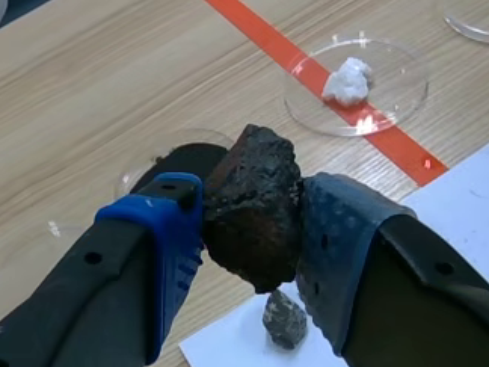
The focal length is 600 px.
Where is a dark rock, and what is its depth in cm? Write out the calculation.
Position in the image: (254, 191)
Edge pixels: (206, 209), (299, 209)
Apparent size = 299 - 206 = 93 px
Real size ≈ 2.1 cm
Depth = focal length · real size / apparent size = 600 · 2.1 / 93 = 13.5 cm
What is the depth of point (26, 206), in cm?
41.0
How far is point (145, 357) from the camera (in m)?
0.124
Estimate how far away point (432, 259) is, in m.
0.098
